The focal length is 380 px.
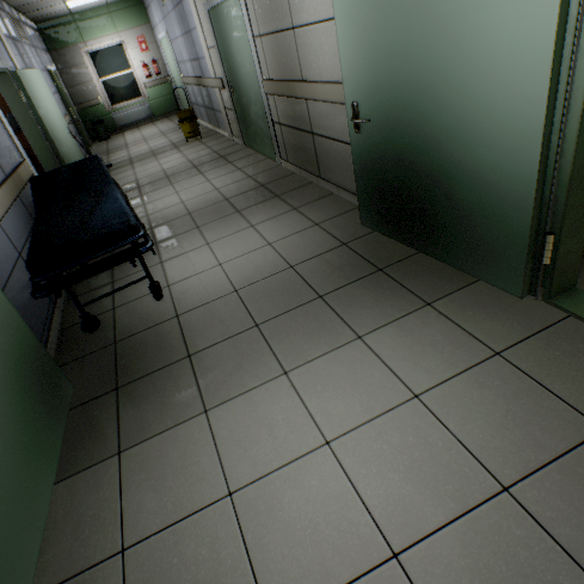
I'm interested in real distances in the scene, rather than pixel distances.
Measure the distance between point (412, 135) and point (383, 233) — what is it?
0.92m

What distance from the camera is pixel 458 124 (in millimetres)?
2111

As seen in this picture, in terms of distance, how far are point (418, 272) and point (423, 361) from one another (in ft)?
2.66

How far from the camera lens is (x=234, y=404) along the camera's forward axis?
217 cm

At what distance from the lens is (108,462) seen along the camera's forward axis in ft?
6.62

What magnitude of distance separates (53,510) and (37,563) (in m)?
0.24

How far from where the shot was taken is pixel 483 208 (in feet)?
7.38

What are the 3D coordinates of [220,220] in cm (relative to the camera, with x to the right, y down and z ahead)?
(-82, -82, 423)

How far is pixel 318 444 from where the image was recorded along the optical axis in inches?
74.6

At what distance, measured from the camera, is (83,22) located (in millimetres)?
9674

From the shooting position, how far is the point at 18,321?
6.75 ft

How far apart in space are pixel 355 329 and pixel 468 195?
102 cm

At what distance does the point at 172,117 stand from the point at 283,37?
908cm

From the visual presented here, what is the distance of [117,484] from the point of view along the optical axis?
191cm

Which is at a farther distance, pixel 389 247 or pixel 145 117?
pixel 145 117

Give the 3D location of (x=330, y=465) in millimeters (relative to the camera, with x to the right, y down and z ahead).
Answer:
(161, 770, 1808)

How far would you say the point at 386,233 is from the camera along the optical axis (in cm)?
316

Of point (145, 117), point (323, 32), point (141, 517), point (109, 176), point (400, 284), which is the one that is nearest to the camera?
point (141, 517)

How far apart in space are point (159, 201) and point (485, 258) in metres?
4.30

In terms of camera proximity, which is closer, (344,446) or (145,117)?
(344,446)

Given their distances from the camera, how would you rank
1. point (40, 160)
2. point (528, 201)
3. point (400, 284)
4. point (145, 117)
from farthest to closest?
point (145, 117) → point (40, 160) → point (400, 284) → point (528, 201)

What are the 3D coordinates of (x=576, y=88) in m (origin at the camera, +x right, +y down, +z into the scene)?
(1.19, -0.86, 1.67)
